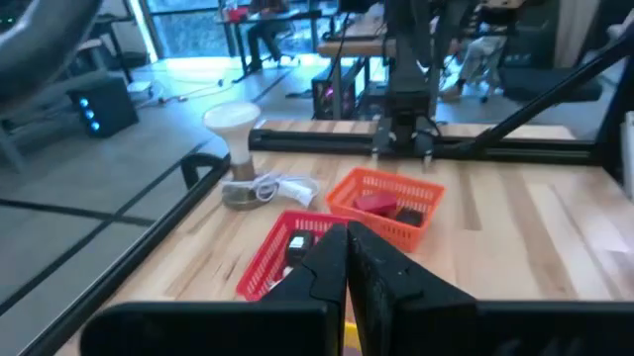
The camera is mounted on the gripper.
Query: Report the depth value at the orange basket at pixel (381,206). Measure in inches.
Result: 19.4
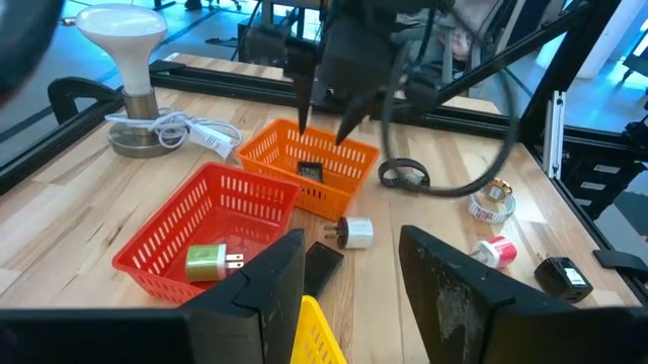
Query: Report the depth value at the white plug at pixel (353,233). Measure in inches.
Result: 13.8
